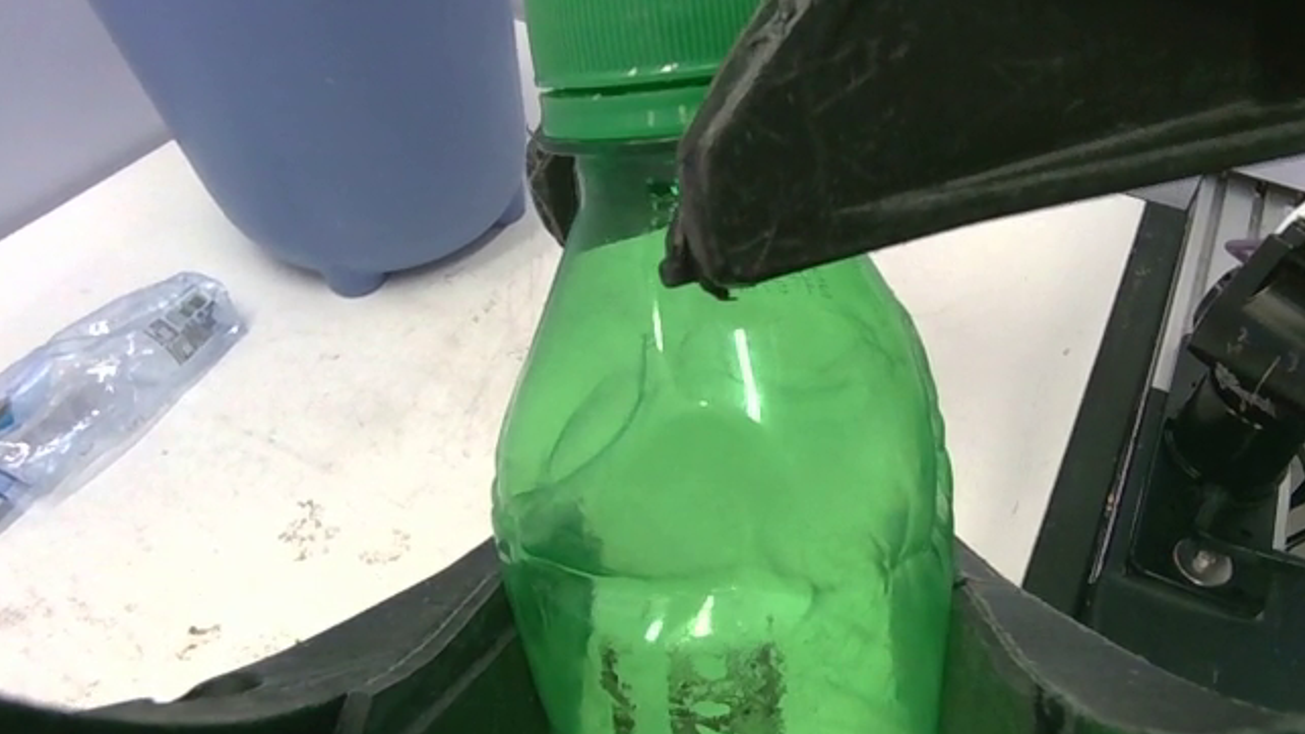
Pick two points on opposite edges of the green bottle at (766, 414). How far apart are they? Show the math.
True size ≈ 5.3 cm
Endpoints: (509, 414), (938, 414)
Size in the image = 938 - 509 = 429 px
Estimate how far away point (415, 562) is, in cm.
45.0
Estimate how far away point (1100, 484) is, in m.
0.51
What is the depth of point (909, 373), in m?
0.11
